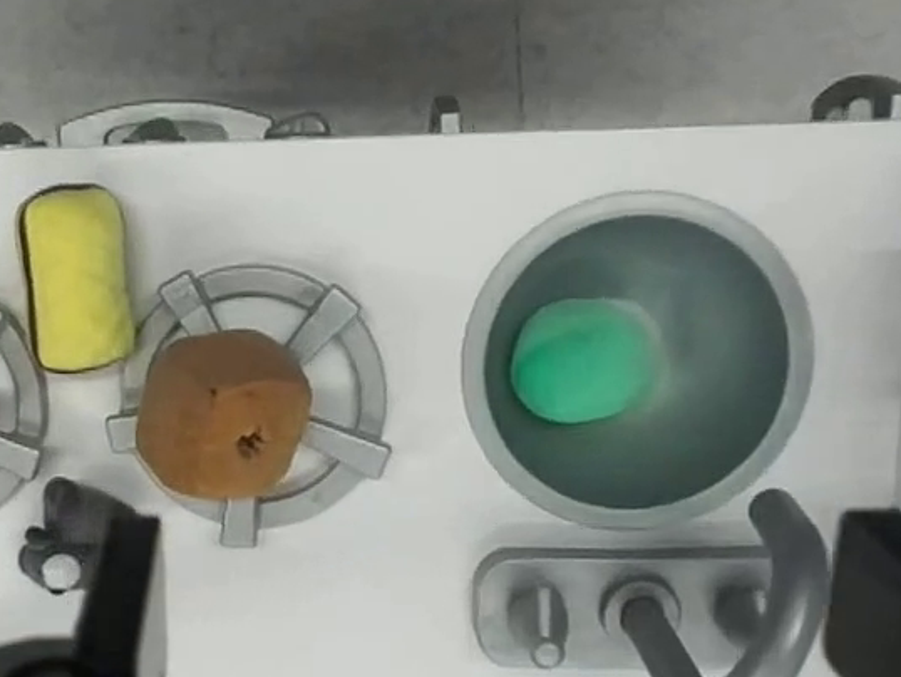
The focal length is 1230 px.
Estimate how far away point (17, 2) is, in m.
1.047
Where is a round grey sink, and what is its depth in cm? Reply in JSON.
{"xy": [729, 374], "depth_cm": 59.7}
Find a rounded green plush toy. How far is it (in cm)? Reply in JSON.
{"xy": [581, 359], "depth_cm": 59.3}
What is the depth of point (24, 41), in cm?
105.3
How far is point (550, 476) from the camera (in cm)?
60.5
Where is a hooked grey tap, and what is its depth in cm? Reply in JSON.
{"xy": [784, 656], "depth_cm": 39.0}
